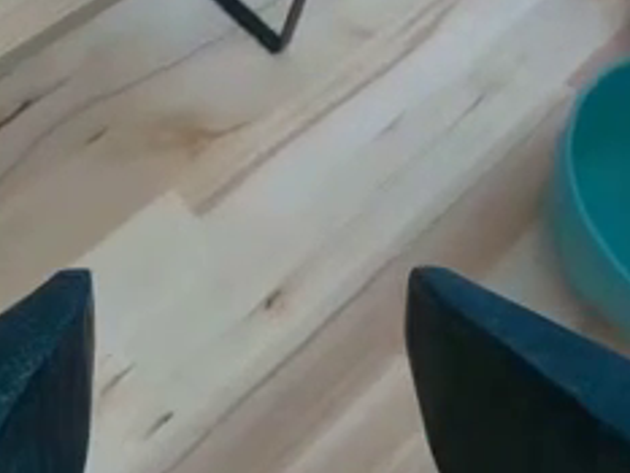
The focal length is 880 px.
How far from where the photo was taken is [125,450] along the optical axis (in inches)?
14.97

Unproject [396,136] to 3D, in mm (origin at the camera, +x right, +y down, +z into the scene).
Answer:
(42, -55, 488)

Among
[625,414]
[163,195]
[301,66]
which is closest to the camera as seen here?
[625,414]

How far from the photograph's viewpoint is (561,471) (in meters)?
0.078

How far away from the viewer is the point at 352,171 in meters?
0.471

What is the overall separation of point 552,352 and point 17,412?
0.159ft

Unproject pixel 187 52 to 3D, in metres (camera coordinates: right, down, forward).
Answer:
(-0.071, -0.102, 0.476)

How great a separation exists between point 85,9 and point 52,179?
14.6 cm

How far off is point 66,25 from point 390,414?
0.765 ft

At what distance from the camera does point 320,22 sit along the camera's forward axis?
1.666 feet

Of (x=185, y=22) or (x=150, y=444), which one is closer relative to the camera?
(x=150, y=444)

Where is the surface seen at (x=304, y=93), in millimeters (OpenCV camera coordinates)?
(-7, -79, 484)

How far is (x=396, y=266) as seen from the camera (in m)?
0.454

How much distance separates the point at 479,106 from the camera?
51.2 centimetres

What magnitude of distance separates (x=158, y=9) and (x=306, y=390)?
226 millimetres

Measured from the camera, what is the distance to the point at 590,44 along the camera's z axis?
55.5 centimetres

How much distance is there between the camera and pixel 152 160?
0.442 meters

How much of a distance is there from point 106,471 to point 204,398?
5.4 cm

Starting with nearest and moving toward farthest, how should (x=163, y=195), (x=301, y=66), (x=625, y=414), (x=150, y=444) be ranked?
(x=625, y=414) → (x=150, y=444) → (x=163, y=195) → (x=301, y=66)

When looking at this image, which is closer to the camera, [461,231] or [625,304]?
[625,304]

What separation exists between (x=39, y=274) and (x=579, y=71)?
0.339m

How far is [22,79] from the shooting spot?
17.35 inches
